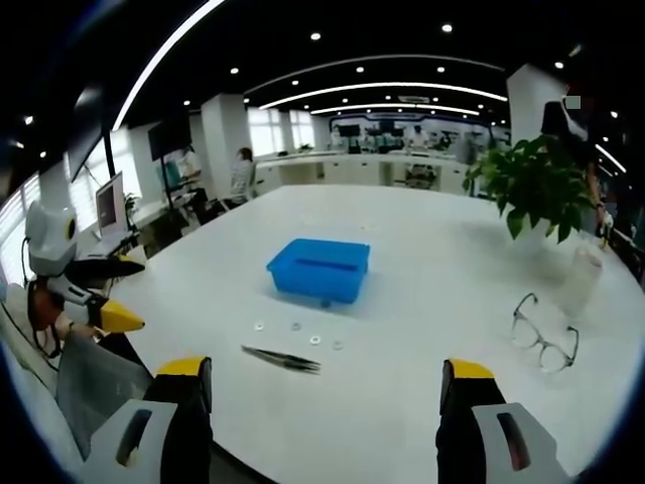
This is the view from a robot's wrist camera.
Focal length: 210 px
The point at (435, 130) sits 4.459 m from the camera.
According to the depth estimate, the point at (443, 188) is 2.290 m from the camera.
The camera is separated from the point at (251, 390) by 0.223 m.
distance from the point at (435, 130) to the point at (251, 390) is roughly 6.362 m
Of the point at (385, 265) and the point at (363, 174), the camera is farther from the point at (363, 174).
